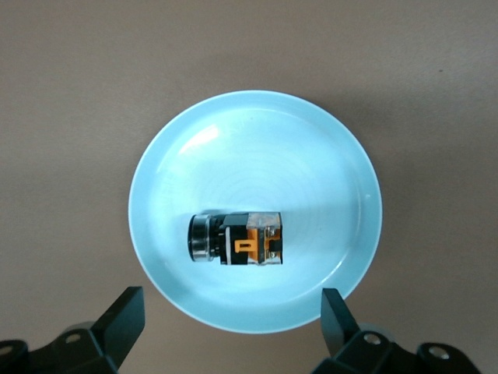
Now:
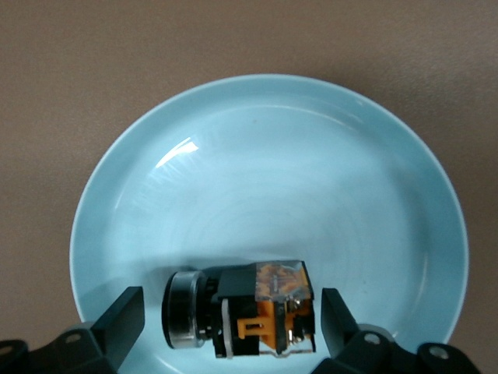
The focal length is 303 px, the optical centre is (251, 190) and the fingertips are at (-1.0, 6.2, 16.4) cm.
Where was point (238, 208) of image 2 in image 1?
[239, 175]
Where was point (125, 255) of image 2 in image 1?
[162, 204]
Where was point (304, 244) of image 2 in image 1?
[281, 201]
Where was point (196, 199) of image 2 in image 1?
[211, 167]
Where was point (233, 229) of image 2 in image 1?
[235, 189]
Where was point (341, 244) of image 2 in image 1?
[305, 202]
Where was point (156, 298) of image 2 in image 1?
[184, 228]
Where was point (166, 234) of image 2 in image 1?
[189, 190]
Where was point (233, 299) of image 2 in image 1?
[233, 227]
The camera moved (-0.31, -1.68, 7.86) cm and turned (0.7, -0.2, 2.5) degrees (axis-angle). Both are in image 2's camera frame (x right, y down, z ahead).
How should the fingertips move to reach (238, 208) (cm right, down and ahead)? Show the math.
In image 1: (239, 175)
Lens distortion: small
With the camera's turn undone = (239, 175) rotated by (-0.7, 0.2, -2.5) degrees = (240, 179)
Shift in y = 179 − 208 = -29 px
Pixels from centre = 179 − 190 = -11 px
Depth = (focal length × move down − pixels from centre × move ahead) / shift = (303 × (-1.68) − (-11) × 7.86) / (-29) = (-509.04 − (-86.46)) / (-29) = -422.58 / (-29) = 14.6 cm
Right of the camera = (x − centre x) × depth / focal length = (238 − 251) × 14.6 / 303 = -0.6 cm
Down from the camera = (y − centre y) × depth / focal length = (208 − 190) × 14.6 / 303 = 0.9 cm
From the fingertips = (right, down, depth) − fingertips = (-0.6, 0.9, 14.6) − (-1.0, 6.2, 16.4) = (0.4, -5.3, -1.8) cm
Between the fingers? no
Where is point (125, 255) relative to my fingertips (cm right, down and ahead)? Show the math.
In image 1: (162, 204)
Lens distortion: small
With the camera's turn undone = (162, 204) rotated by (-0.7, 0.2, -2.5) degrees = (164, 212)
Shift in y = 212 − 255 = -43 px
Pixels from centre = 212 − 190 = 22 px
Depth = (focal length × move down − pixels from centre × move ahead) / shift = (303 × (-1.68) − 22 × 7.86) / (-43) = (-509.04 − 172.92) / (-43) = -681.96 / (-43) = 15.9 cm
Right of the camera = (x − centre x) × depth / focal length = (125 − 251) × 15.9 / 303 = -6.6 cm
Down from the camera = (y − centre y) × depth / focal length = (255 − 190) × 15.9 / 303 = 3.4 cm
From the fingertips = (right, down, depth) − fingertips = (-6.6, 3.4, 15.9) − (-1.0, 6.2, 16.4) = (-5.6, -2.8, -0.5) cm
Between the fingers? no
